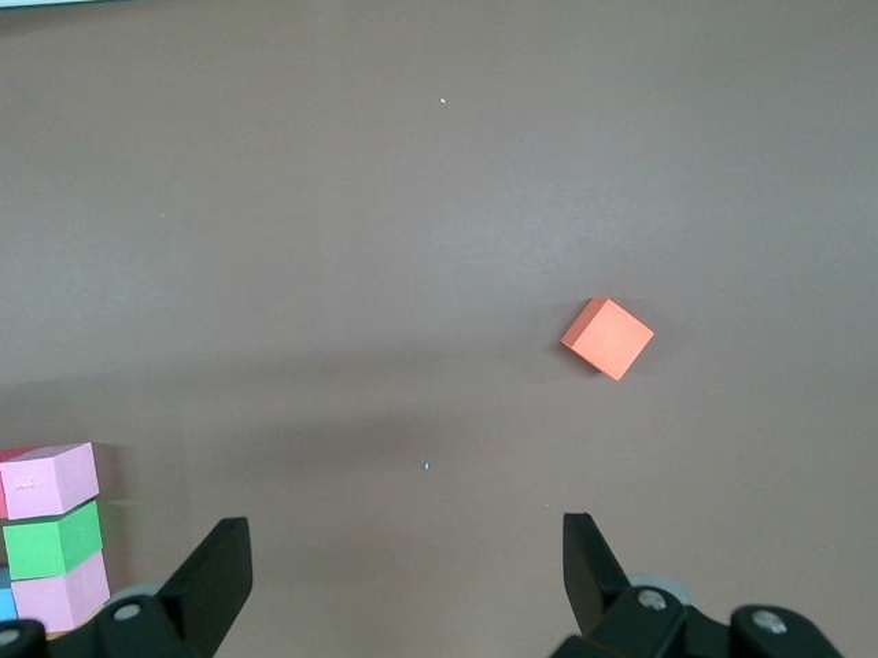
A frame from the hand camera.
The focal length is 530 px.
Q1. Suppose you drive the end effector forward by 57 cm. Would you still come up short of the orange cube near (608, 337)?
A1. No

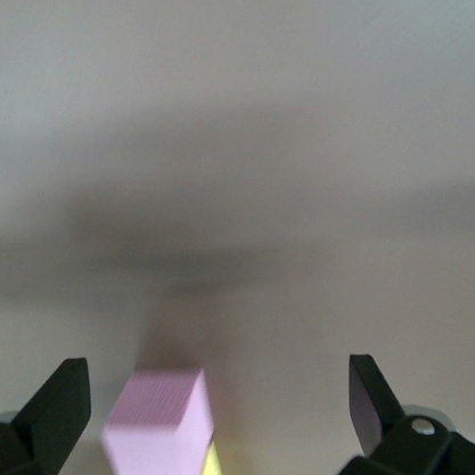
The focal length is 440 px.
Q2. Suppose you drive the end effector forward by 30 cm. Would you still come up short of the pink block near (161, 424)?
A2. No

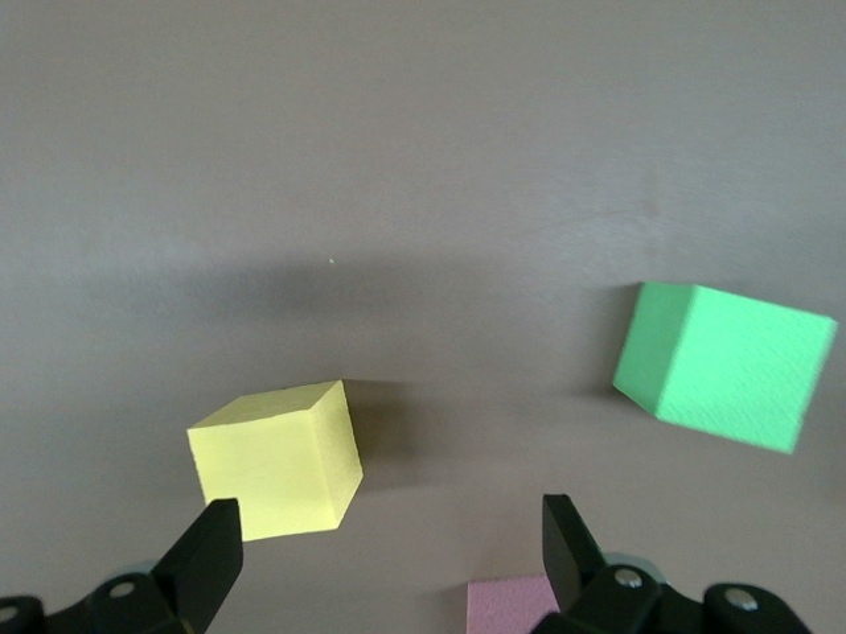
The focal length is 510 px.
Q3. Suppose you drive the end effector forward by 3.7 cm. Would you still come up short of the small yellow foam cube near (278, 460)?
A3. Yes

